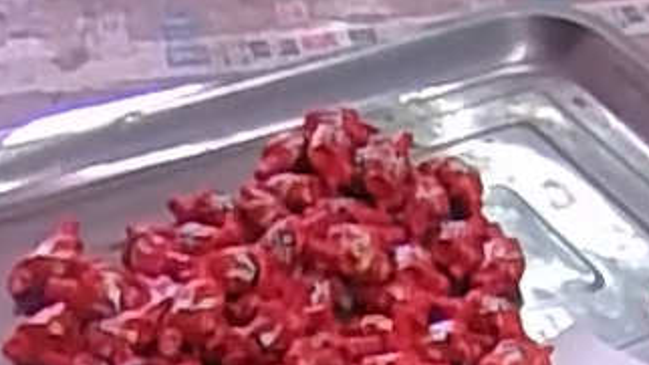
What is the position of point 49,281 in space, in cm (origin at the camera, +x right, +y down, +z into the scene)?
(-9.4, 3.4, 47.7)

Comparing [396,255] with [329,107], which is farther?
[329,107]

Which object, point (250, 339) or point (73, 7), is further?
point (73, 7)

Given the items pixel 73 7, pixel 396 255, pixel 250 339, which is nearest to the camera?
pixel 250 339

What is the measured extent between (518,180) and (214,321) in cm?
16.3

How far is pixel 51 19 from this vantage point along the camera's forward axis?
68.1cm

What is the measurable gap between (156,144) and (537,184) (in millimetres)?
156

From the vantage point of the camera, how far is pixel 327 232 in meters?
0.492

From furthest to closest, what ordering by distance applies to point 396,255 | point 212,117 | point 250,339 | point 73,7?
point 73,7, point 212,117, point 396,255, point 250,339

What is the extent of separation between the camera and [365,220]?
516mm

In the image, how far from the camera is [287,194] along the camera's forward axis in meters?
0.534

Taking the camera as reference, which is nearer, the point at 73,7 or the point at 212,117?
the point at 212,117

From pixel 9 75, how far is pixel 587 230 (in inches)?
10.91

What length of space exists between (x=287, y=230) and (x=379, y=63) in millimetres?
128

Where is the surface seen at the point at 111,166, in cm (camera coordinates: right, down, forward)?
(-8.3, -0.6, 54.3)

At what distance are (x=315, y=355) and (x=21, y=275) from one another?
12.2 cm

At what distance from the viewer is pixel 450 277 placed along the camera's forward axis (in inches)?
19.55

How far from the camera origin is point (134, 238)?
0.511 m

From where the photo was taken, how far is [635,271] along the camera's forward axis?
0.505 meters

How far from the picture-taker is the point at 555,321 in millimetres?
486

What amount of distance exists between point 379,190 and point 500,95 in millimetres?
106

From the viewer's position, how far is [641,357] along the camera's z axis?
468 millimetres

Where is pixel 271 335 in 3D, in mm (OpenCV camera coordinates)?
(-18, 51, 447)
